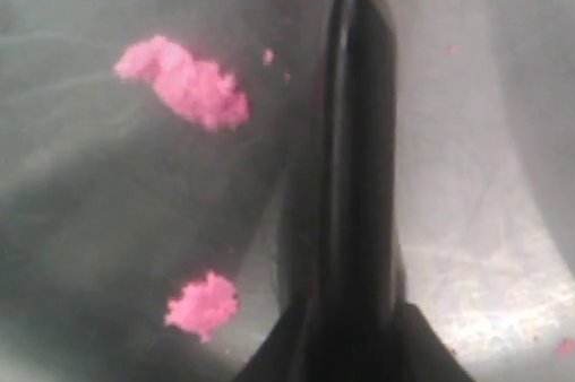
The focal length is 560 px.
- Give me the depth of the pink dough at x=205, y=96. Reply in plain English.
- The range from the camera to the pink dough at x=205, y=96 is 0.100 meters.
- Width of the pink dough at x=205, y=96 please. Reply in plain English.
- Width-wise, the pink dough at x=205, y=96 comes in at 0.010 meters.
